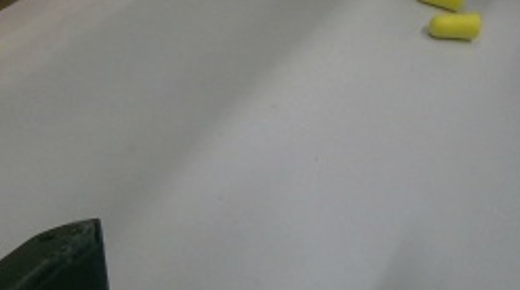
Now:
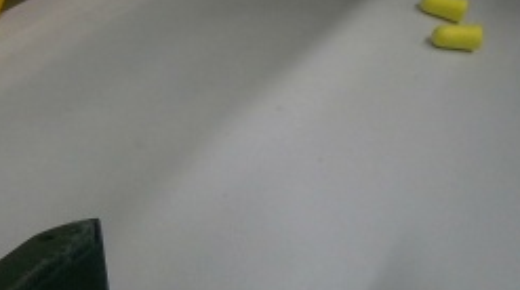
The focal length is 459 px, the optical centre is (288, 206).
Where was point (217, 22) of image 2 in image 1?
[209, 19]
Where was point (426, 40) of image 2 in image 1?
[423, 31]
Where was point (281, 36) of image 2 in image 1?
[274, 32]
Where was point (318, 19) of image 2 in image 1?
[313, 13]
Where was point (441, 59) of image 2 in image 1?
[438, 50]
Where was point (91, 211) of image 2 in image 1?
[88, 212]
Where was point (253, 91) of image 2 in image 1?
[247, 89]
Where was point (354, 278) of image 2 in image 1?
[353, 279]
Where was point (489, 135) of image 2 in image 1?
[489, 127]
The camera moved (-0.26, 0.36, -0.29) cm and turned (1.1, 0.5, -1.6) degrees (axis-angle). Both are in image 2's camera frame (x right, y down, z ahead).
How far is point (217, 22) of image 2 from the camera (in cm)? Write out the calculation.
Match in image 1: (209, 19)
Lens distortion: small
Without the rotation = (209, 19) rotated by (-1.1, -0.5, 1.6) degrees = (211, 27)
Shift in x = 211 - 217 = -6 px, too small to triangulate
Estimated depth ≈ 22.4 cm
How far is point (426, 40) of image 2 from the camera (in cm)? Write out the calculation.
Match in image 1: (423, 31)
Lens distortion: small
Without the rotation = (423, 31) rotated by (-1.1, -0.5, 1.6) degrees = (422, 45)
Shift in y = 45 - 40 = 5 px, too small to triangulate
Estimated depth ≈ 24.0 cm
